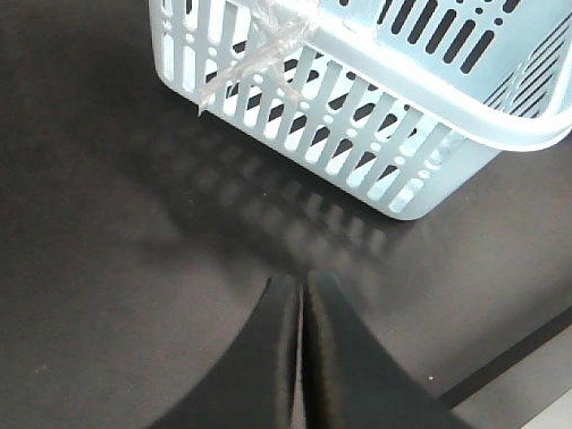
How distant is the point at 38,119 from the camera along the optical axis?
376 millimetres

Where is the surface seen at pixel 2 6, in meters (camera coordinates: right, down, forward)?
(-0.211, -0.156, 0.417)

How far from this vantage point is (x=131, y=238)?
35.0 centimetres

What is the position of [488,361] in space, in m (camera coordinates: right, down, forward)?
(0.127, 0.092, 0.357)

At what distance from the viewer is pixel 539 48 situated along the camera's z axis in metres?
0.367

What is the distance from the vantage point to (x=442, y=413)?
0.071 metres

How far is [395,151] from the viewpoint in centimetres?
31.4

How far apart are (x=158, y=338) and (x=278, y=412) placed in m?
0.270

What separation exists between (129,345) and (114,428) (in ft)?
0.138

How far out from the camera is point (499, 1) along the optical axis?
389 millimetres

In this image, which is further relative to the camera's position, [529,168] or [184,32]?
[529,168]

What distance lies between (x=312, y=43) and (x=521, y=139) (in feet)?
0.351

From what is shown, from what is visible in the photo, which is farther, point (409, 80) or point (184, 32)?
point (184, 32)

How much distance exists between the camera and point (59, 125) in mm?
378

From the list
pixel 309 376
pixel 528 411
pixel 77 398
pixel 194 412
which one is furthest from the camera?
pixel 77 398

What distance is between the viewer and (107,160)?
371 millimetres

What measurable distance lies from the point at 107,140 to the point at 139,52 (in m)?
0.083

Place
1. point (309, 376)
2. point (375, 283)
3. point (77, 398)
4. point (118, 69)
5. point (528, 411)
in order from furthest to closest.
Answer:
1. point (118, 69)
2. point (375, 283)
3. point (77, 398)
4. point (528, 411)
5. point (309, 376)

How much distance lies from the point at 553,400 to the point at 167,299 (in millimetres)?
213

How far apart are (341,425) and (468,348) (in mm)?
317

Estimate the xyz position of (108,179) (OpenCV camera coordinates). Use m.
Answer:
(-0.114, -0.023, 0.365)

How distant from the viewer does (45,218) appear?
0.346m

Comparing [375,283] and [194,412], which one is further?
[375,283]
